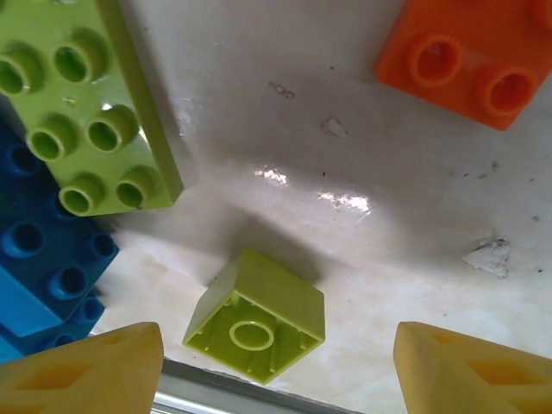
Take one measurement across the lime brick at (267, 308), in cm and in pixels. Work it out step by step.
True size ≈ 3.6 cm
Opposite edges: (236, 370), (287, 270)
Apparent size = √((287 − 236)² + (370 − 270)²) = 112 px
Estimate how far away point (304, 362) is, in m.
0.14
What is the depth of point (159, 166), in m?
0.09
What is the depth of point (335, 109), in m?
0.09
